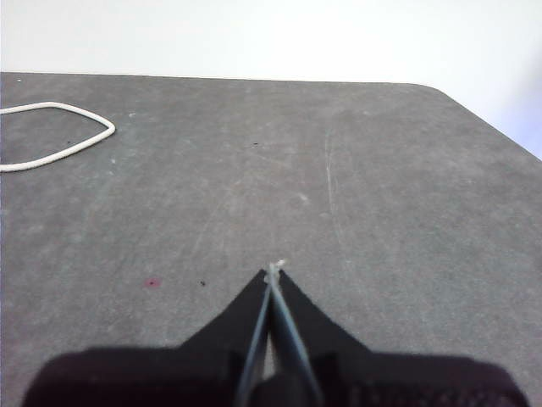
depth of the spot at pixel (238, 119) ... 562 millimeters.
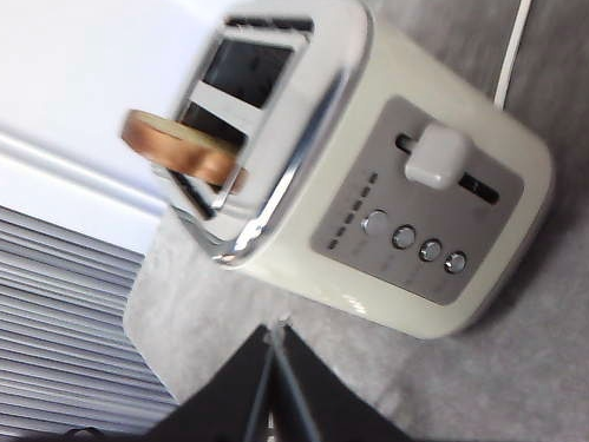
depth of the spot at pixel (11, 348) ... 1434 millimeters.
